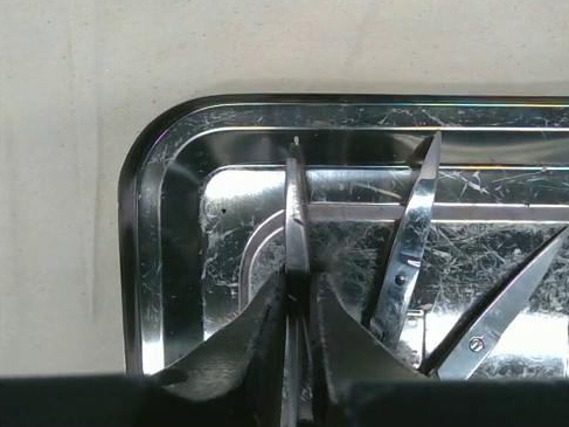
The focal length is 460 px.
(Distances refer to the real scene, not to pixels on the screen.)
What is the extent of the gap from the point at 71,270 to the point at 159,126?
60 millimetres

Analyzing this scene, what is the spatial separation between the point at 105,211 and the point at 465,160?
0.394 feet

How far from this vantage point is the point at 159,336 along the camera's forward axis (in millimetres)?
160

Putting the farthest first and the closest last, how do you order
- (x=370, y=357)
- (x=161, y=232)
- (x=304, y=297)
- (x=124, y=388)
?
(x=161, y=232) → (x=304, y=297) → (x=370, y=357) → (x=124, y=388)

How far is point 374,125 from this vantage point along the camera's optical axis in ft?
0.46

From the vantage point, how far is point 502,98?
13.6 centimetres

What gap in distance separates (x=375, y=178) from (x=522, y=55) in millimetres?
60

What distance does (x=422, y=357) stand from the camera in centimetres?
15.0

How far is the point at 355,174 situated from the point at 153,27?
0.08 metres

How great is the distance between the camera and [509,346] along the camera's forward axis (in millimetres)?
146

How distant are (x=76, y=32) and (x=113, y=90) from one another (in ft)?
0.07

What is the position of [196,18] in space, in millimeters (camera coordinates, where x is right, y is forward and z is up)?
(-28, 147, 63)

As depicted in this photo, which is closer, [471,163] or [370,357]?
[370,357]

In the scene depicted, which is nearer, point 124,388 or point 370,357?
point 124,388

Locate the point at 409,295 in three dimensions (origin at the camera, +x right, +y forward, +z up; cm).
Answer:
(4.1, 14.8, -2.7)

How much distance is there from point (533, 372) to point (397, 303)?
0.171 ft

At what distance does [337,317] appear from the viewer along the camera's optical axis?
0.10 metres

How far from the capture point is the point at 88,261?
162mm

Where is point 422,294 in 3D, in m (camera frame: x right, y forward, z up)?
(0.046, 0.148, -0.027)

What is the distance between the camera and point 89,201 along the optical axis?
0.16 meters

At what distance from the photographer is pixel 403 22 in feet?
0.46

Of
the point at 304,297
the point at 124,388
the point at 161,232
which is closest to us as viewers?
the point at 124,388

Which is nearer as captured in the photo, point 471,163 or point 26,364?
point 471,163
